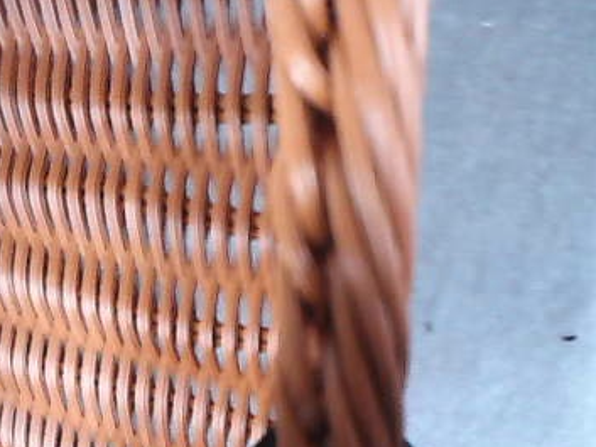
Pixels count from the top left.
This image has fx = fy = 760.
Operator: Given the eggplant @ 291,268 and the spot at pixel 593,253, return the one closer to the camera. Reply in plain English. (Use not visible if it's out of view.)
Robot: not visible
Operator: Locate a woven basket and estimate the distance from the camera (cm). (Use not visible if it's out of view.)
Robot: 93,213, 19 centimetres
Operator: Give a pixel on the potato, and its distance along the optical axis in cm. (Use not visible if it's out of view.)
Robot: not visible
